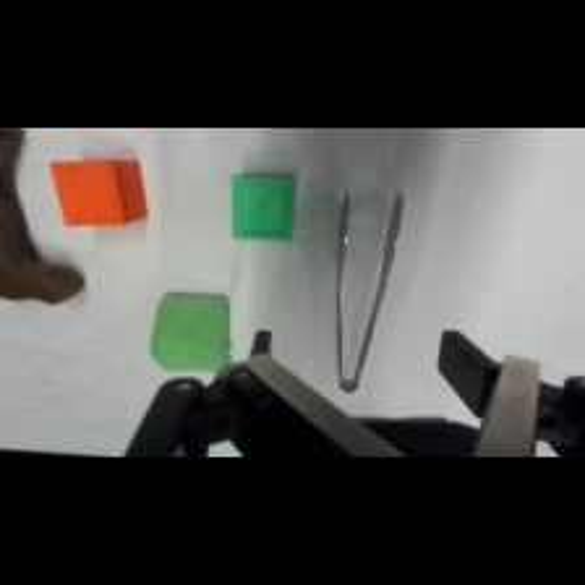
Straight-line distance, the green block at (265, 207) to the red block at (97, 191): 148 millimeters.
The scene depth at the red block at (97, 191) is 280 millimeters.
The camera sees the green block at (265, 207) at a depth of 282 millimeters.
The green block at (265, 207) is roughly 54 millimeters across.
